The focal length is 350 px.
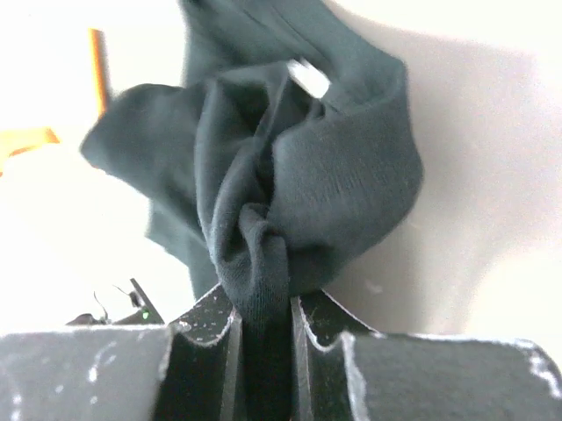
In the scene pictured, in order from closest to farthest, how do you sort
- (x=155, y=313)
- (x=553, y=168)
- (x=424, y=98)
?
(x=553, y=168)
(x=424, y=98)
(x=155, y=313)

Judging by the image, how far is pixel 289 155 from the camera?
0.12 meters

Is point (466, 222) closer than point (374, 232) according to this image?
No

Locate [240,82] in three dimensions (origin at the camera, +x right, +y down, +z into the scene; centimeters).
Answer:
(-2.2, -7.0, 18.3)

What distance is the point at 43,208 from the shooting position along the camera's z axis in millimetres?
705

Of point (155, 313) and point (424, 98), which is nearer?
point (424, 98)

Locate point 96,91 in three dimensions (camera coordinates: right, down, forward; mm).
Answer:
(-244, -161, 450)

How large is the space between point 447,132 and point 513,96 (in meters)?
0.03

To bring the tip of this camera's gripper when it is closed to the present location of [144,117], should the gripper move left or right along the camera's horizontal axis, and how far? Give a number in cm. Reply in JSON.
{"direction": "left", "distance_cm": 7.6}

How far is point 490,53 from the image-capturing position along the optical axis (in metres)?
0.13

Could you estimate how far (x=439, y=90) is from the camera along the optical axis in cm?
14.8

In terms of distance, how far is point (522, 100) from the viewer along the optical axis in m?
0.13

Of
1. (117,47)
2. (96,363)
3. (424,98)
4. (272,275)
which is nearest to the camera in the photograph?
(96,363)

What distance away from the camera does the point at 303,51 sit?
186 millimetres

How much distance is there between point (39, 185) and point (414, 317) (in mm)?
742

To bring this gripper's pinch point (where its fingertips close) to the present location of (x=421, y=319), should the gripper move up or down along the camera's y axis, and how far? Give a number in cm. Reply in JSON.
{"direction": "down", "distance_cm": 3.9}

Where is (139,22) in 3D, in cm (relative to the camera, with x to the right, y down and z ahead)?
(-14.4, -19.4, 34.6)

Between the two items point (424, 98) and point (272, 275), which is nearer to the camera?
point (272, 275)

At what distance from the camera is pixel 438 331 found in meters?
0.18

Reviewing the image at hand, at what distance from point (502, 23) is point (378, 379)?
146 millimetres

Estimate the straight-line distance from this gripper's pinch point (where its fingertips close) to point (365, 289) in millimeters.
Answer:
90

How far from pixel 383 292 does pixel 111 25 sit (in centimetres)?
41.9

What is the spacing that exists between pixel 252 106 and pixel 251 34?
0.190ft

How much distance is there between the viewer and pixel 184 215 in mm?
205

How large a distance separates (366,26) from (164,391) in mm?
179

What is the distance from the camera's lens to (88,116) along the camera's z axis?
0.48m

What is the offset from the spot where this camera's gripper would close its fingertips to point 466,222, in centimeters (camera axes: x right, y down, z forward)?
(8.8, -1.6, 0.6)
